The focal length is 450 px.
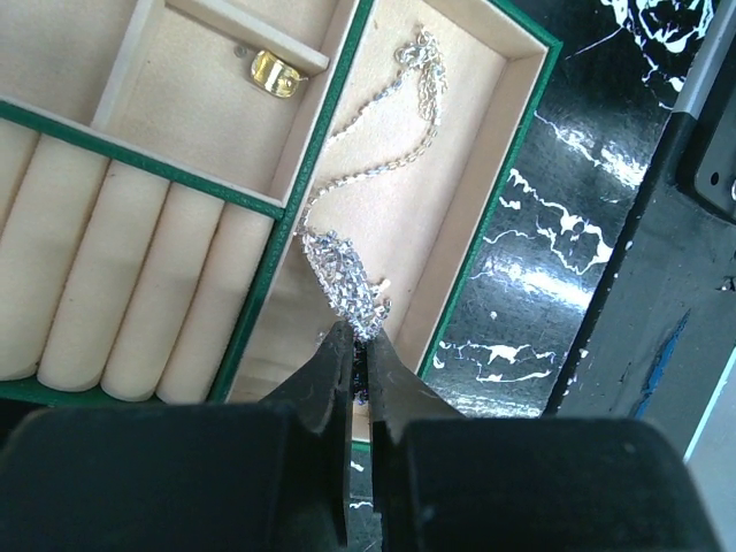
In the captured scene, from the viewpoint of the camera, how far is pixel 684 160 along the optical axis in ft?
0.70

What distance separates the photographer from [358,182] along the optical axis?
0.15 meters

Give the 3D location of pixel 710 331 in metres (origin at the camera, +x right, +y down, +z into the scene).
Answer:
(0.196, 0.030, 0.255)

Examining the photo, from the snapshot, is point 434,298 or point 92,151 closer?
point 92,151

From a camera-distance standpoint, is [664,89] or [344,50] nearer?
[344,50]

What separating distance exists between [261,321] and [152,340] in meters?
0.04

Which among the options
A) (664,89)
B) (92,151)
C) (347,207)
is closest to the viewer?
(92,151)

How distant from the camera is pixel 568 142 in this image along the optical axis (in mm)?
190

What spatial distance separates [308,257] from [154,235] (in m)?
0.04

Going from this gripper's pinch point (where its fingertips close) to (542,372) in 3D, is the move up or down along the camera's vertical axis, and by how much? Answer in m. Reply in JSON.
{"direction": "down", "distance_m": 0.025}

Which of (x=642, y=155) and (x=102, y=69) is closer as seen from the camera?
(x=102, y=69)

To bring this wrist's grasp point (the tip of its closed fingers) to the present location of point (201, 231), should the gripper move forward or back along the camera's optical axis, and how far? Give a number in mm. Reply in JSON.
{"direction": "back", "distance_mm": 26}

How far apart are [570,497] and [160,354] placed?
4.75 inches

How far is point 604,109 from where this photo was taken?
0.634 feet

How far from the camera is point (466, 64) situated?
158mm

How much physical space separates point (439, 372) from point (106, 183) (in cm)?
14.0

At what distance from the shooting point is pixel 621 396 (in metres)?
0.24

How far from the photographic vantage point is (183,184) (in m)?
0.12

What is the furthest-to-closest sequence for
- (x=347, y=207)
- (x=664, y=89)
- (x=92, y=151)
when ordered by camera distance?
(x=664, y=89) > (x=347, y=207) > (x=92, y=151)

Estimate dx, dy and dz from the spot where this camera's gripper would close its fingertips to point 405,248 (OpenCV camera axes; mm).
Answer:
(15, -31, 17)

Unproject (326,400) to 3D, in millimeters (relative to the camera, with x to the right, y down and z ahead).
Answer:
(-8, 23, 86)

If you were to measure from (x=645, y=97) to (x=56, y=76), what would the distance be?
22.5 centimetres

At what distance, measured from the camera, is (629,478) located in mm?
31

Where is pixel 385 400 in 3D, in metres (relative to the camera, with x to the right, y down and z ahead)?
(0.003, 0.022, 0.084)

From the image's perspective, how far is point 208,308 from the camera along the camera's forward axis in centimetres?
12.9

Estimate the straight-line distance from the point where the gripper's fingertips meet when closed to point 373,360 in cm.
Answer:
4.0

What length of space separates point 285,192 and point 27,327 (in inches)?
2.93
